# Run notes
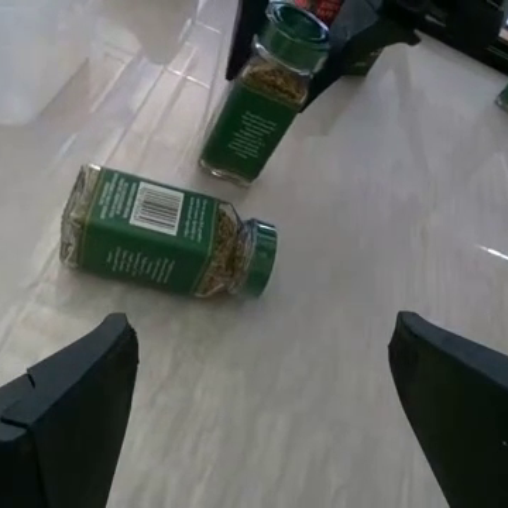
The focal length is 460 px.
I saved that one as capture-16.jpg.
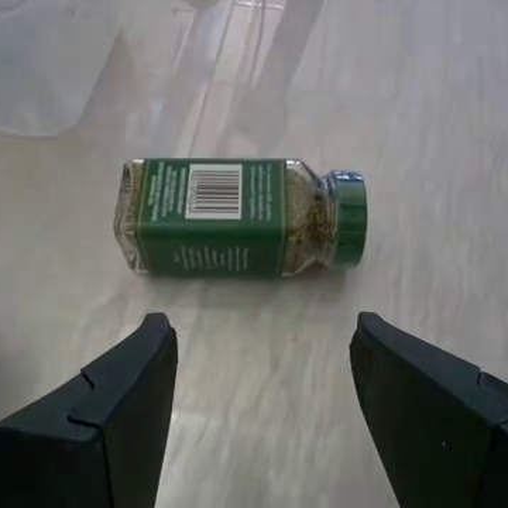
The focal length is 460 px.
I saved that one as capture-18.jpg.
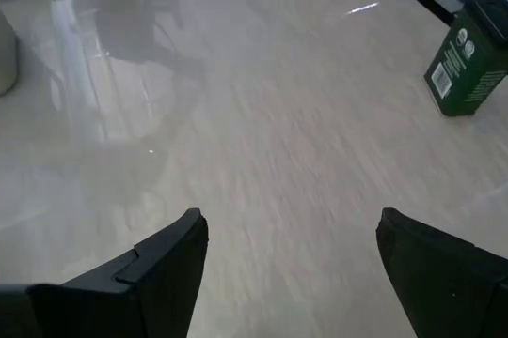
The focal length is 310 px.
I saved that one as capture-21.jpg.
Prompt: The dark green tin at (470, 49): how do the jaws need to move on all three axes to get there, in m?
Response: The fingertips need to go 0.153 metres right, 0.066 metres up and 0.161 metres forward.

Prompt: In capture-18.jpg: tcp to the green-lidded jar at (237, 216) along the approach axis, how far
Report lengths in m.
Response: Estimated 0.089 metres.

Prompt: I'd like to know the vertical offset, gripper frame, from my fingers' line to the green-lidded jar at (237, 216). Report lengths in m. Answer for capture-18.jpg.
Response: 0.007 metres up.

